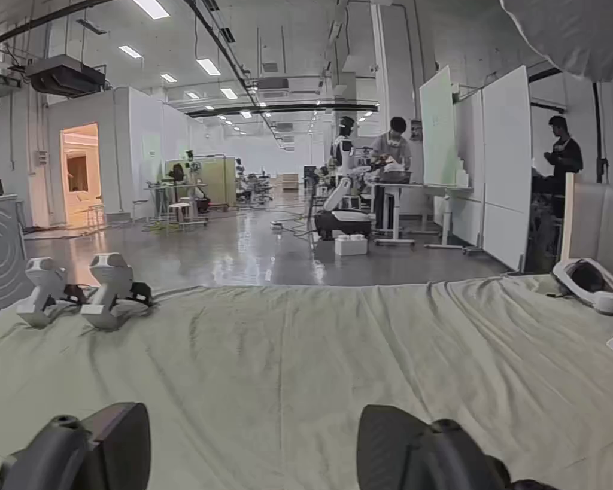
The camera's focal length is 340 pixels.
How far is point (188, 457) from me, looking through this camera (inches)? It's about 13.8in away.
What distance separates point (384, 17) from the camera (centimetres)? It's 526.7cm away.
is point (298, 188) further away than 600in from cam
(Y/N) N
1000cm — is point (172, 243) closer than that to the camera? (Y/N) Y
